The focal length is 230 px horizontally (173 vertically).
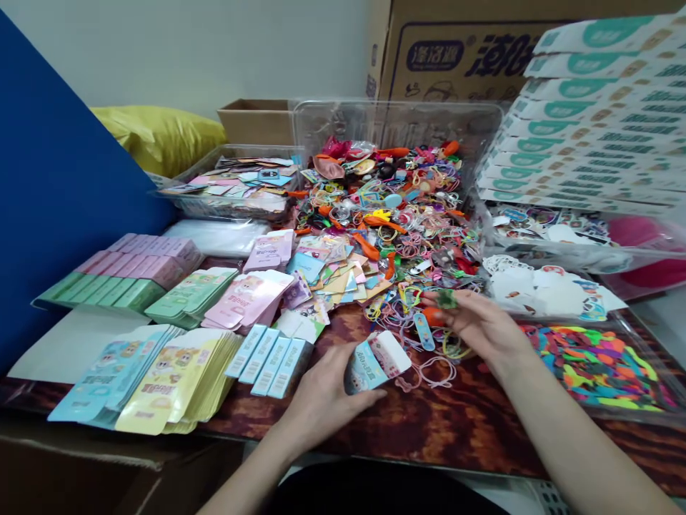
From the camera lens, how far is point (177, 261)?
444 millimetres

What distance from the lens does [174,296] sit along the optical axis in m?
0.394

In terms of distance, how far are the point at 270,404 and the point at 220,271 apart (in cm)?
31.0

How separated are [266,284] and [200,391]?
0.699 ft

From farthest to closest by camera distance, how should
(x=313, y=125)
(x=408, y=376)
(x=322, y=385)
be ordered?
(x=313, y=125), (x=408, y=376), (x=322, y=385)

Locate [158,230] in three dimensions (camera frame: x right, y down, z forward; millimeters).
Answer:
(-487, -94, 573)

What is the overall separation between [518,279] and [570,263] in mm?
182

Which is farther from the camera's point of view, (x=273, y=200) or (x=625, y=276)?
(x=625, y=276)

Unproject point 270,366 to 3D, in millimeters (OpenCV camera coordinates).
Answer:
(-102, 201, 311)

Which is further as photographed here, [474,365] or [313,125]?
[313,125]

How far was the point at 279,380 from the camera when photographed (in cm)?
29.9

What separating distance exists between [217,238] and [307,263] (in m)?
0.278

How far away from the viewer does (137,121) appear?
2.117 ft

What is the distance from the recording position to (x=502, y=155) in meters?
0.457

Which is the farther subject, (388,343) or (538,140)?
(538,140)

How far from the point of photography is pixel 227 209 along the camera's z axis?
601 millimetres

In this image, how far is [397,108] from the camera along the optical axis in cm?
55.4

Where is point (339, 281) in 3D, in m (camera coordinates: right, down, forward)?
(-0.008, 0.062, 0.436)

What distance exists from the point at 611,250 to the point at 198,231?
0.958m

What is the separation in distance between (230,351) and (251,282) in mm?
154

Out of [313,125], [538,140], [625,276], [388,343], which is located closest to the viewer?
[388,343]

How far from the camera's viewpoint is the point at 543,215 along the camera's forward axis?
0.559 m

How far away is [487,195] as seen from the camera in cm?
52.6
